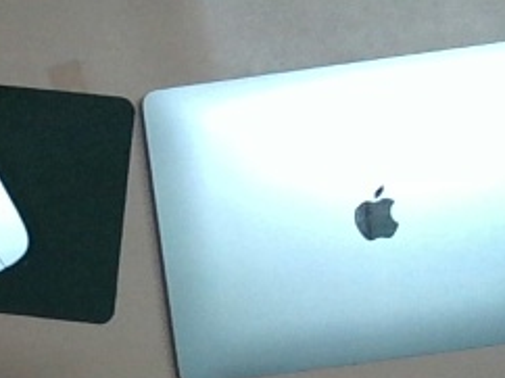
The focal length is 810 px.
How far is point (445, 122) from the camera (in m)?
0.56
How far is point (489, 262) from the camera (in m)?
0.57
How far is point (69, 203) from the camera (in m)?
0.58
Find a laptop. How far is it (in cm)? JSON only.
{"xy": [380, 209], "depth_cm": 57.0}
